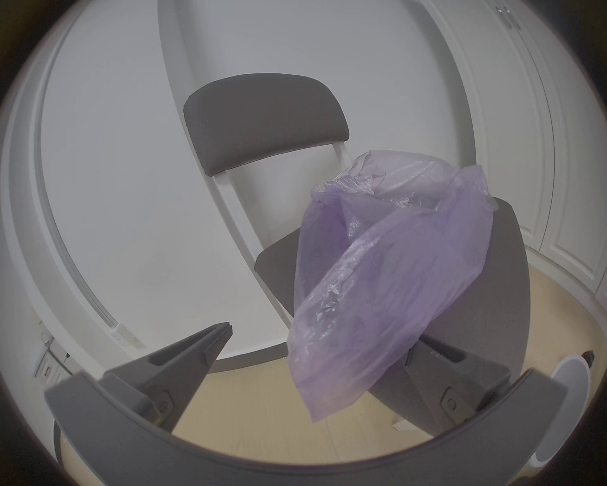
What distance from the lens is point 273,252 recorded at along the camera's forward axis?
0.30 metres

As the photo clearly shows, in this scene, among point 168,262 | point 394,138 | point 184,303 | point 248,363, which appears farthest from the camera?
point 394,138

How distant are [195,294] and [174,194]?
0.829 feet

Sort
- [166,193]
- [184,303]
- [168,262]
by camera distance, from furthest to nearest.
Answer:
1. [184,303]
2. [168,262]
3. [166,193]

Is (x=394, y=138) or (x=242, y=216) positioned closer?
(x=242, y=216)

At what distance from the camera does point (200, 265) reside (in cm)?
34.5

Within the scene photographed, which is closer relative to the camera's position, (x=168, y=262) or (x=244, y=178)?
(x=168, y=262)

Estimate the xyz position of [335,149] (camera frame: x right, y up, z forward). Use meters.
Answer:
(0.095, 0.274, 0.429)

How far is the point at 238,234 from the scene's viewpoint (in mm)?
332

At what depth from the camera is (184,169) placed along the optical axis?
0.26 meters

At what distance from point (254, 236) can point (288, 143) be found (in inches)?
8.14

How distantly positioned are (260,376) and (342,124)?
0.84m

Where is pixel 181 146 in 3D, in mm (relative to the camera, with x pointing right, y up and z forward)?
(-235, 190, 244)

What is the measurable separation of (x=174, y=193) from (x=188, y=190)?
3.3 centimetres

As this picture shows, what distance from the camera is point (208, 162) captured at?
0.24m

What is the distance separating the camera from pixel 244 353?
19.13 inches

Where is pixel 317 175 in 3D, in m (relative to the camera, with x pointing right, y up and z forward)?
(0.058, 0.262, 0.594)

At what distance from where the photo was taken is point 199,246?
329mm

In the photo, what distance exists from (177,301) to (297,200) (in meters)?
0.52

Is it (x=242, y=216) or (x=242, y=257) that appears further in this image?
(x=242, y=257)

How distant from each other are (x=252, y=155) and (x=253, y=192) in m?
0.30

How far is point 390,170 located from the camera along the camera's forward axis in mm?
239

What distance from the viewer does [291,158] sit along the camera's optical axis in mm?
549
